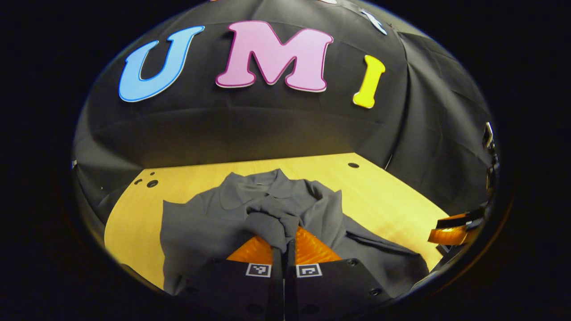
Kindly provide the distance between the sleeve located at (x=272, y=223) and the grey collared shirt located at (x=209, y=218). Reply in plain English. Estimated: 23 centimeters.
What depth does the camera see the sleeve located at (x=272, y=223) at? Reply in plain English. I'd say 12 centimeters.
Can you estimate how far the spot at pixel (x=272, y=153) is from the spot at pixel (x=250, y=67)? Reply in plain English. Roughly 36 centimeters.
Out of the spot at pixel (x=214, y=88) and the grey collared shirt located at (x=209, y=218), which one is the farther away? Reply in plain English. The more distant is the spot at pixel (x=214, y=88).
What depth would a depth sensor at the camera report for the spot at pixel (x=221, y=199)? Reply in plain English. 34 centimeters, roughly.
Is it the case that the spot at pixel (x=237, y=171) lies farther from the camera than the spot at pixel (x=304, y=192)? yes
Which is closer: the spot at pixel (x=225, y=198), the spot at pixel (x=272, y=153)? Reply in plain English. The spot at pixel (x=225, y=198) sits closer.
